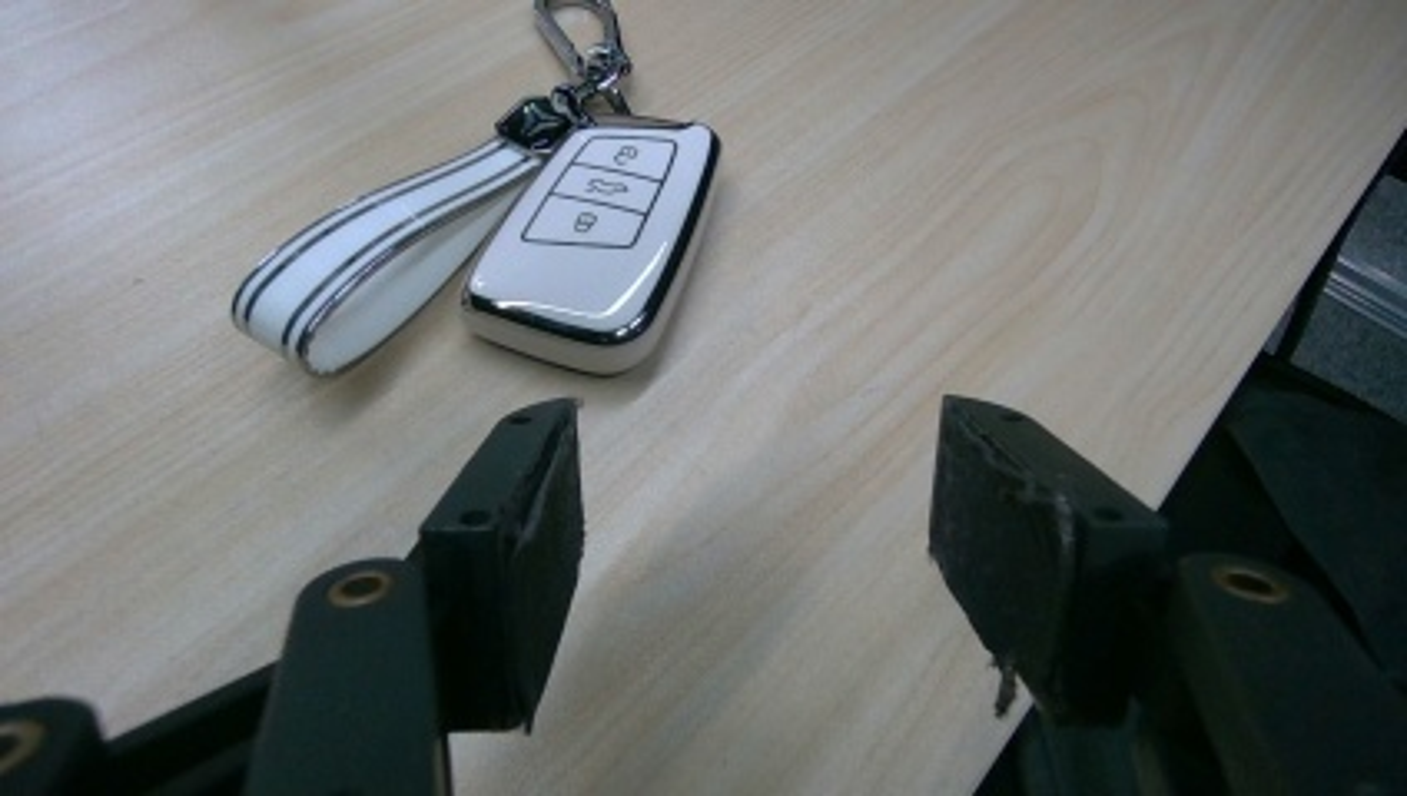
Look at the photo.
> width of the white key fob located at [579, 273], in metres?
About 0.039 metres across.
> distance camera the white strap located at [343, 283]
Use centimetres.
Its depth is about 13.2 centimetres.
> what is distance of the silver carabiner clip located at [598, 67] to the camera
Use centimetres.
Its depth is about 19.1 centimetres.
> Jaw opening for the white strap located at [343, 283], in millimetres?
Something like 23 millimetres.
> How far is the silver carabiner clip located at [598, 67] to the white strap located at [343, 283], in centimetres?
9.7 centimetres or so.
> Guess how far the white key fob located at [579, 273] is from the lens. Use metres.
It's roughly 0.142 metres from the lens.
